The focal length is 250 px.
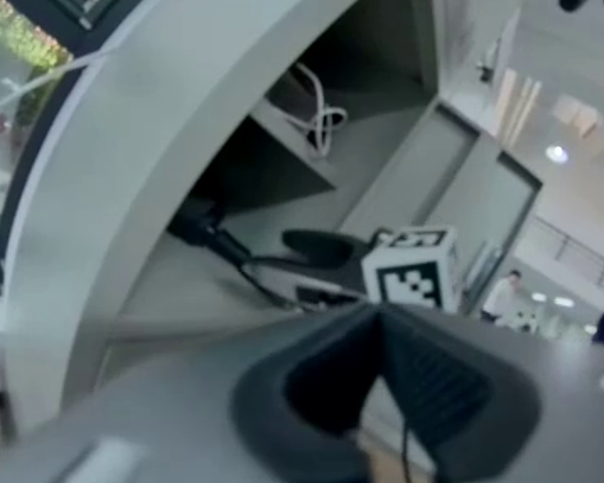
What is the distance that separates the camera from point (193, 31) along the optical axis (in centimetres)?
17.3

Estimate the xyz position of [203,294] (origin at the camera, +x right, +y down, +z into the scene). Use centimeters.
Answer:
(-11.4, 6.3, 30.8)

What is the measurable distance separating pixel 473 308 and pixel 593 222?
6414mm

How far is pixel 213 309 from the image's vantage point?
0.987 ft

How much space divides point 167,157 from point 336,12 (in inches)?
5.75

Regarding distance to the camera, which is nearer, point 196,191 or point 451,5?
point 451,5

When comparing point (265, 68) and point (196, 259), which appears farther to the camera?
point (196, 259)

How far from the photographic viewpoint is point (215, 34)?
0.490 feet

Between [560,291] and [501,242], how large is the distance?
606.8 cm

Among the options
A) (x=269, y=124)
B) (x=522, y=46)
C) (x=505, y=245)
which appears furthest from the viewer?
(x=522, y=46)

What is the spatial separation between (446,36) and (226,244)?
42.5cm

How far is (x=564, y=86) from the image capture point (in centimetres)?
83.7

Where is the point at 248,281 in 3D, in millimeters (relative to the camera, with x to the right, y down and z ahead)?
(-79, 59, 396)

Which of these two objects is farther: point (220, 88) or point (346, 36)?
point (346, 36)

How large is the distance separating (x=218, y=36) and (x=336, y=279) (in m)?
0.217

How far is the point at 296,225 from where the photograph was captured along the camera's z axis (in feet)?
1.402

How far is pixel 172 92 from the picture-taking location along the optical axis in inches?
6.05

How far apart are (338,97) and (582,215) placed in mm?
6455

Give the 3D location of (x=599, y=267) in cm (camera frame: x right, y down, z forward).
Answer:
(598.1, 104.1, 314.3)

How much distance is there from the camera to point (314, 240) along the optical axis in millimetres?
318

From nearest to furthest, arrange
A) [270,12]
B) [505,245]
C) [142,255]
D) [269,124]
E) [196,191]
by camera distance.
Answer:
[270,12], [142,255], [269,124], [505,245], [196,191]

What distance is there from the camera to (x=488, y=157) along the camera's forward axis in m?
0.305

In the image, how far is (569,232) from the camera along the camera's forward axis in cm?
352.8
